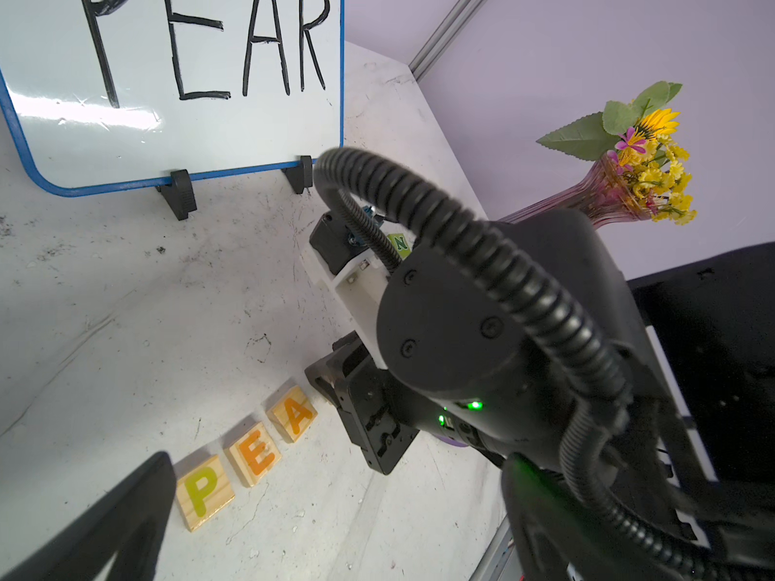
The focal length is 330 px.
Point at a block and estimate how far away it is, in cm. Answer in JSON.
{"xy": [203, 489], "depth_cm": 20.7}
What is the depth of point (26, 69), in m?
0.193
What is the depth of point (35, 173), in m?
0.208
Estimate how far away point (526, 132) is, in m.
0.651
